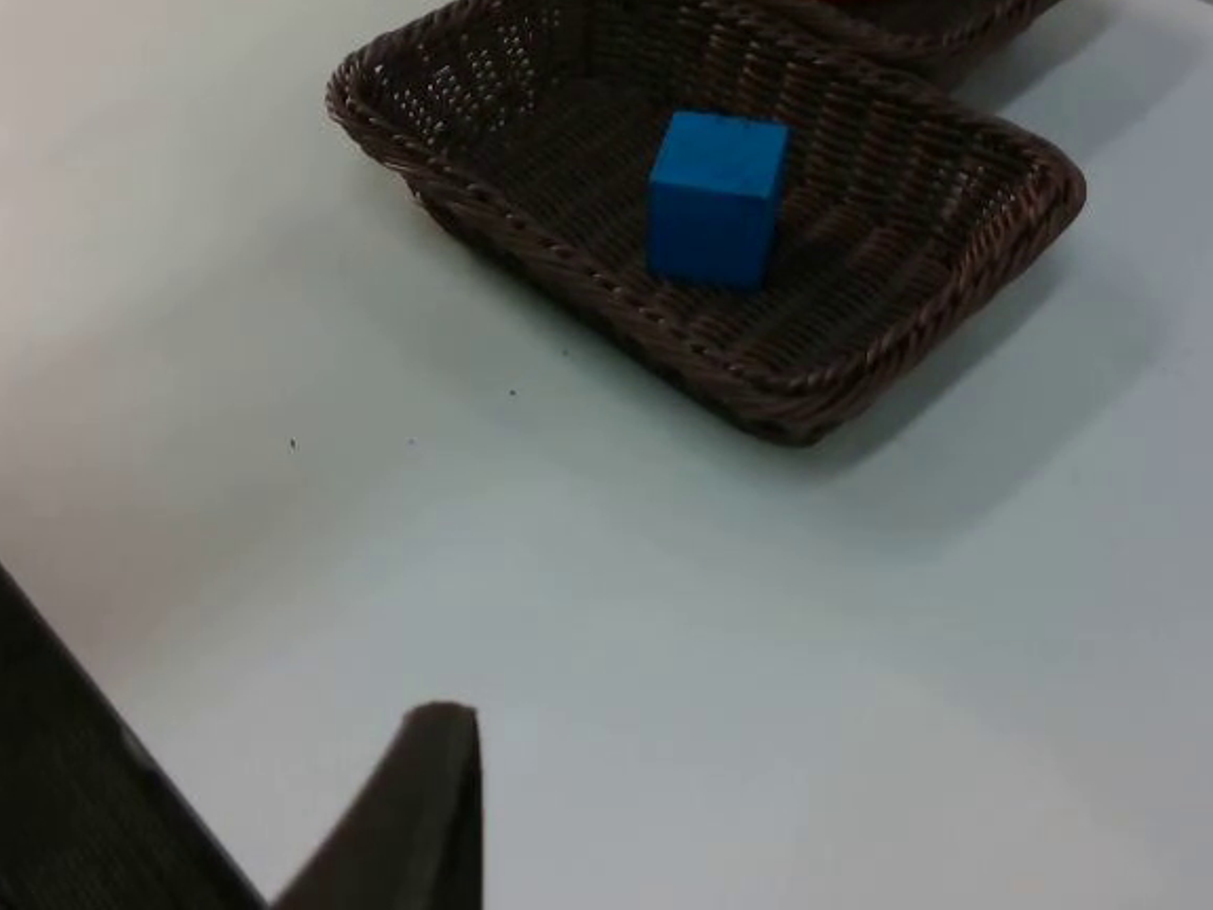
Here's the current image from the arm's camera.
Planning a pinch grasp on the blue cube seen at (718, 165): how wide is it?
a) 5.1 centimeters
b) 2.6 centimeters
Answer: a)
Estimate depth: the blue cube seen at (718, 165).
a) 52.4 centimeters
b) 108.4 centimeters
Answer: a)
